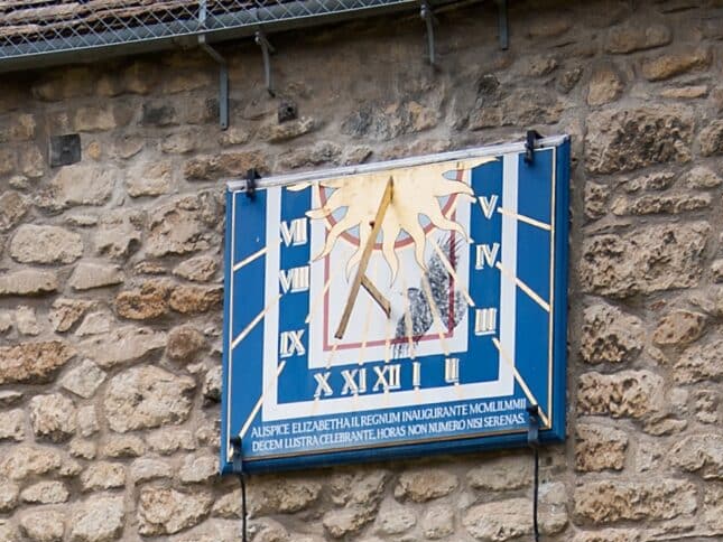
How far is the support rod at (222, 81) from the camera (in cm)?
1399.2
